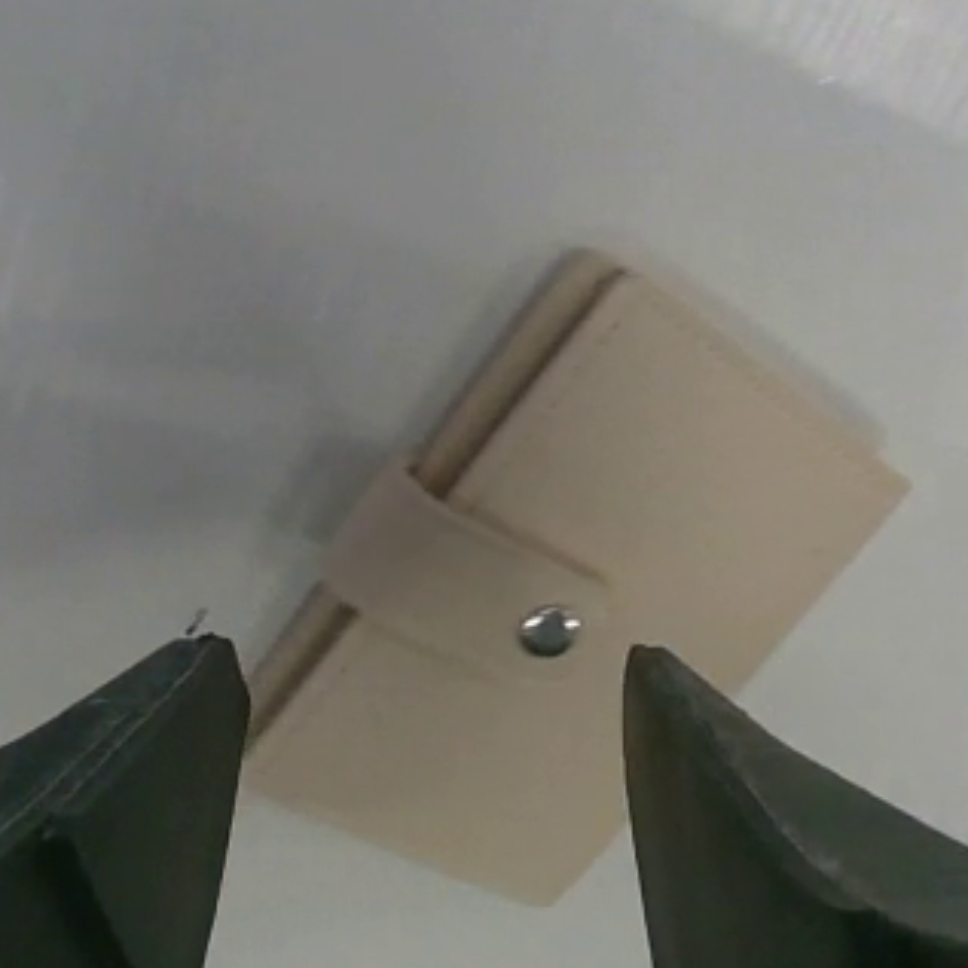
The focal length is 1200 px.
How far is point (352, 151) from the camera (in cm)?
16.8
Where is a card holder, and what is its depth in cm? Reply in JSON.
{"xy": [627, 484], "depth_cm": 20.1}
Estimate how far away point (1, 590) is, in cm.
18.4
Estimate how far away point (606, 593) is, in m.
0.212
